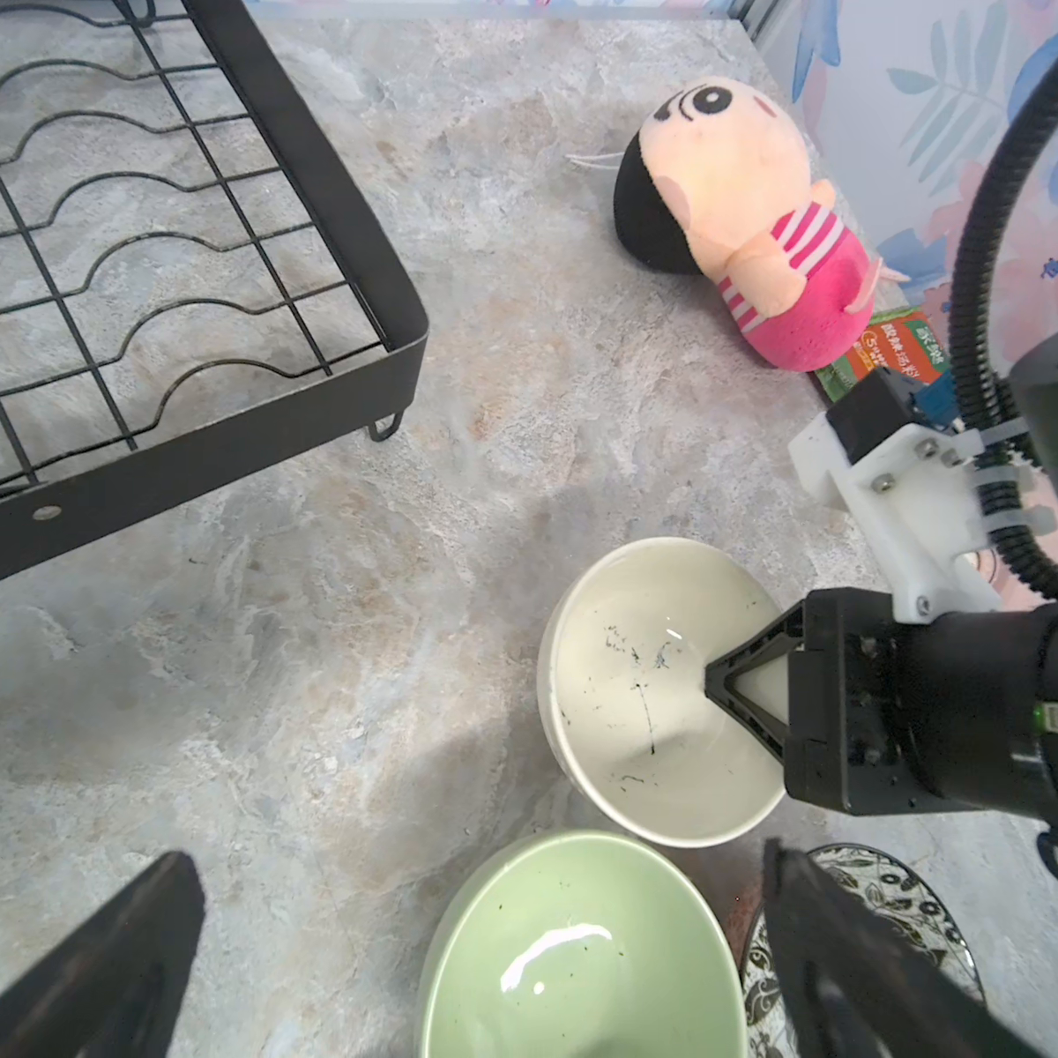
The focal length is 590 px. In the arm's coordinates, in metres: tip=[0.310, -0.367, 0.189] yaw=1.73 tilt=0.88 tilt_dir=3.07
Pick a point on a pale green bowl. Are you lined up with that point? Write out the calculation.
Pale green bowl: pixel (568, 954)
Going straight down, the gripper lands at: (377, 820)
Offset right in the image ~ 0.081 m
Offset up in the image ~ -0.049 m
Image right, in the arm's axes = (cos(yaw), sin(yaw)) = (cos(1.73), sin(1.73)) = (-0.159, 0.987)
Image up, in the arm's axes = (-sin(yaw), cos(yaw)) = (-0.987, -0.159)
Move = offset right * image right + offset up * image up = 0.081 * (-0.159, 0.987) + (-0.049) * (-0.987, -0.159) = (0.035, 0.088) m
Target = tip + move = (0.310, -0.367) + (0.035, 0.088) = (0.345, -0.279) m
Distance to move = sqrt(0.035**2 + 0.088**2) = 0.095 m
Lined up (within 0.02 m)? 0.095 >= 0.02, so no
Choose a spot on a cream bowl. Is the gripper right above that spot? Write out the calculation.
Cream bowl: pixel (636, 687)
Going straight down, the gripper lands at: (377, 820)
Offset right in the image ~ 0.121 m
Offset up in the image ~ 0.055 m
Image right, in the arm's axes = (cos(yaw), sin(yaw)) = (cos(1.73), sin(1.73)) = (-0.159, 0.987)
Image up, in the arm's axes = (-sin(yaw), cos(yaw)) = (-0.987, -0.159)
Move = offset right * image right + offset up * image up = 0.121 * (-0.159, 0.987) + 0.055 * (-0.987, -0.159) = (-0.074, 0.111) m
Target = tip + move = (0.310, -0.367) + (-0.074, 0.111) = (0.236, -0.256) m
Distance to move = sqrt((-0.074)**2 + 0.111**2) = 0.133 m
Lined up (within 0.02 m)? 0.133 >= 0.02, so no
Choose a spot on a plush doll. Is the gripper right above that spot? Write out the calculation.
Plush doll: pixel (733, 227)
Going straight down, the gripper lands at: (377, 820)
Offset right in the image ~ 0.174 m
Offset up in the image ~ 0.289 m
Image right, in the arm's axes = (cos(yaw), sin(yaw)) = (cos(1.73), sin(1.73)) = (-0.159, 0.987)
Image up, in the arm's axes = (-sin(yaw), cos(yaw)) = (-0.987, -0.159)
Move = offset right * image right + offset up * image up = 0.174 * (-0.159, 0.987) + 0.289 * (-0.987, -0.159) = (-0.313, 0.126) m
Target = tip + move = (0.310, -0.367) + (-0.313, 0.126) = (-0.003, -0.241) m
Distance to move = sqrt((-0.313)**2 + 0.126**2) = 0.337 m
Lined up (within 0.02 m)? 0.337 >= 0.02, so no
